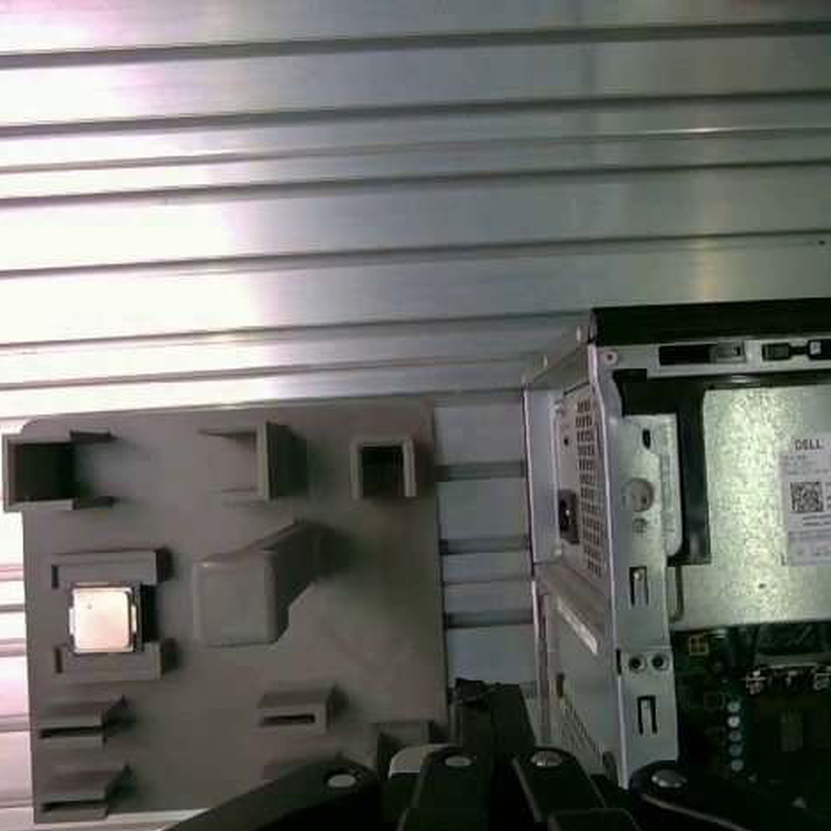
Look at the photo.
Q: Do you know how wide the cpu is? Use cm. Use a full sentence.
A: The breadth of the cpu is about 3.4 cm.
